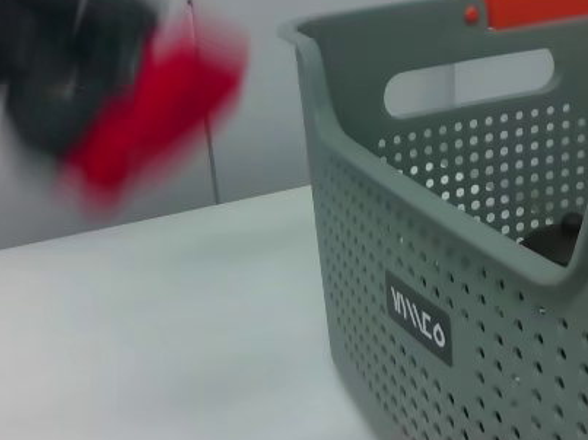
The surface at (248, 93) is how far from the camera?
82.0 cm.

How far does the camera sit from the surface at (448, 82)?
83.3 cm.

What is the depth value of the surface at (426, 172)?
51.3 cm.

